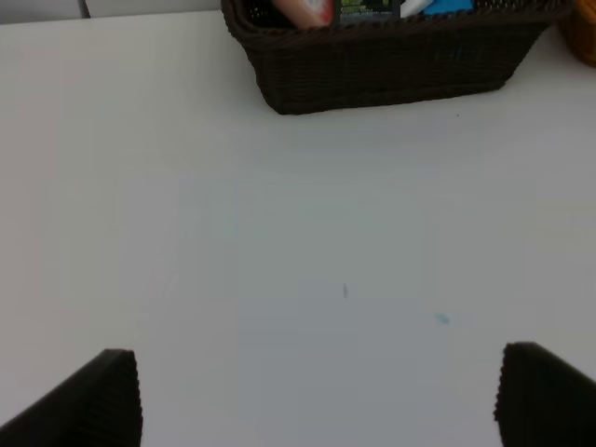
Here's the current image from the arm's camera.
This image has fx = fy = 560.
The distance from the camera to the dark brown basket located at (391, 75) is 42.9 centimeters.
Relative to the camera, the point at (501, 122) is deeper than the point at (250, 378) by 13.1 centimeters.
The actual distance between the dark brown basket located at (391, 75) and the point at (76, 38) is close to 30.0 centimeters.
